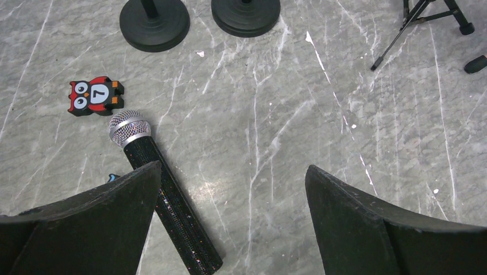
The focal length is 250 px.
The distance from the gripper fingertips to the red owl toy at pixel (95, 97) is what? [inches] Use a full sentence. Measured at the fingertips, my distance to the red owl toy at pixel (95, 97) is 11.4 inches.
